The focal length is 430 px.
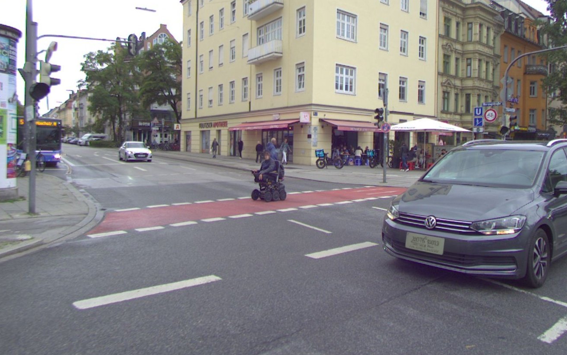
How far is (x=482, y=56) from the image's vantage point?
41.4 meters

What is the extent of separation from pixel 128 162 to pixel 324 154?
1262 centimetres

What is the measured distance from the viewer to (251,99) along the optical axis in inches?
1399

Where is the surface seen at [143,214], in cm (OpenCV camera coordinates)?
(-300, 75, 919)

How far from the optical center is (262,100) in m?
33.9

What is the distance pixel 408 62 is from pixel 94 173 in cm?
2596

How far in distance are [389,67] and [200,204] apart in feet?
87.1

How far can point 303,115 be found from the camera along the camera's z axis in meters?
27.7

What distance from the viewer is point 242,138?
37.0 meters

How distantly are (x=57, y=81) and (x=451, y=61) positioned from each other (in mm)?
38394

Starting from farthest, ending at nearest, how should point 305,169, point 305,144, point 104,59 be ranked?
point 104,59
point 305,144
point 305,169

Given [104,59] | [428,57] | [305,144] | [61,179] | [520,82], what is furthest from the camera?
[104,59]

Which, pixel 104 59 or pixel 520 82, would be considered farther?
pixel 104 59

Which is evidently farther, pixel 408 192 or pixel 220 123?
pixel 220 123

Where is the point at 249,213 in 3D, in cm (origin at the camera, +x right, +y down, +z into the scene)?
(-75, 75, 948)

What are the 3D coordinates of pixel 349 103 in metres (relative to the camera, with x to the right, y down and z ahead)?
(4.68, -5.10, 30.45)

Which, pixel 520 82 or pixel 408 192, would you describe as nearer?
pixel 408 192

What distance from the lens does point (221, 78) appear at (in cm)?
4110

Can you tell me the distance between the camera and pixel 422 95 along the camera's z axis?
37.1 m

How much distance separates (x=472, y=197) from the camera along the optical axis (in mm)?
5153

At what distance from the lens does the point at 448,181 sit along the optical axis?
567cm

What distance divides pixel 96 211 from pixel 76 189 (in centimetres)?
440

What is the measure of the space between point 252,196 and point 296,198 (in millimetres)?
1340
